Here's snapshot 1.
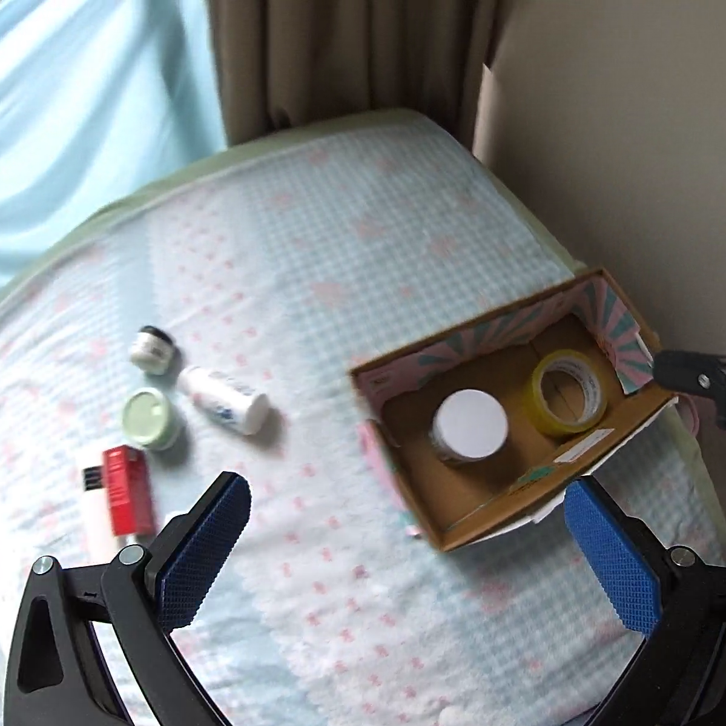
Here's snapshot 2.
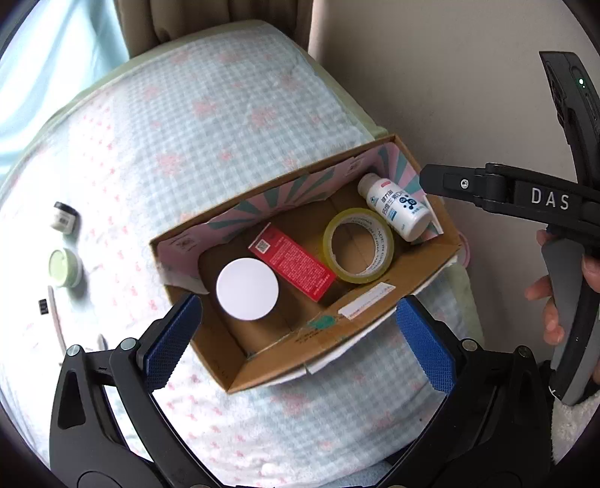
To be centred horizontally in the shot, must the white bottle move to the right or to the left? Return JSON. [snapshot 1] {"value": "right"}
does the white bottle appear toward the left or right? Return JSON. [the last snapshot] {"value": "right"}
